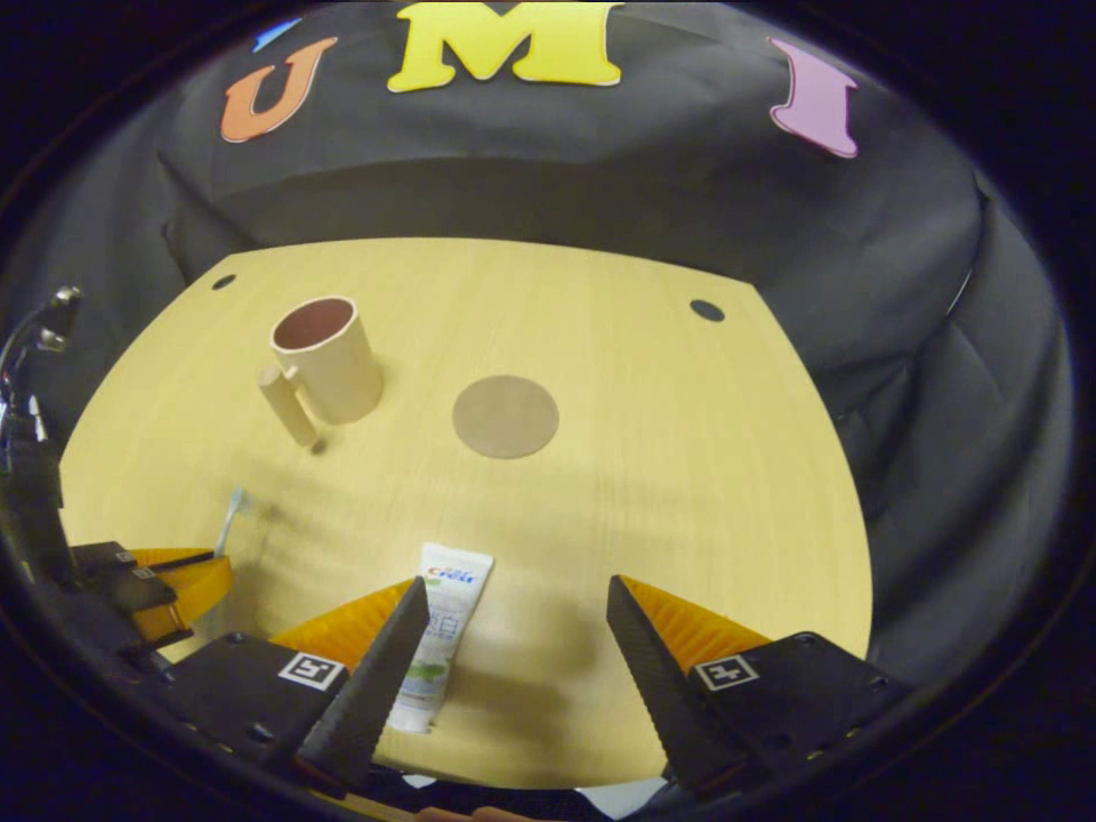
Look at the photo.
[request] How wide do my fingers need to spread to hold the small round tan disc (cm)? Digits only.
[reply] 9.4
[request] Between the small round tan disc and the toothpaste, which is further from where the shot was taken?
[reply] small round tan disc
